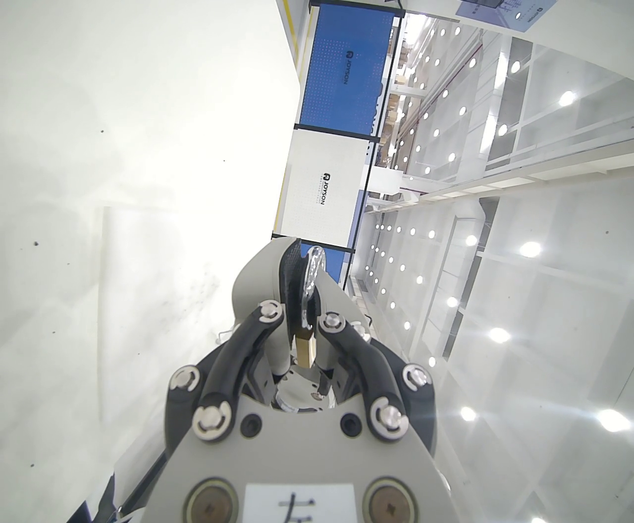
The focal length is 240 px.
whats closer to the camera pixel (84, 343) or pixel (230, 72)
Pixel (84, 343) is nearer the lens.
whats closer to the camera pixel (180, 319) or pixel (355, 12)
Pixel (180, 319) is nearer the lens.
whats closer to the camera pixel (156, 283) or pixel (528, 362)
Pixel (156, 283) is nearer the lens.
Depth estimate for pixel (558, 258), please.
I'd say 208.9 in.
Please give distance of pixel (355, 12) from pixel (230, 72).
Around 136.8 in.
